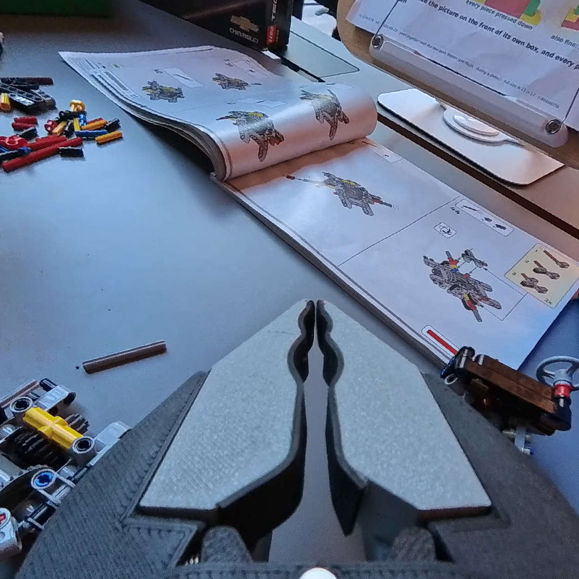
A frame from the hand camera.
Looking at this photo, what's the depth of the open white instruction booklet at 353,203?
32.2 centimetres.

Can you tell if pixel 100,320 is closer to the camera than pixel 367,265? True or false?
True.

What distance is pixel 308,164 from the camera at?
35.7 centimetres.

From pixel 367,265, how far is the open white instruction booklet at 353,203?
7.5 centimetres.

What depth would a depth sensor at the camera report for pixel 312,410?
18.8 centimetres.

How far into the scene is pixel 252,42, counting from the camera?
55.9 centimetres.

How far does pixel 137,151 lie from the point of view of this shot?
33.9 centimetres.

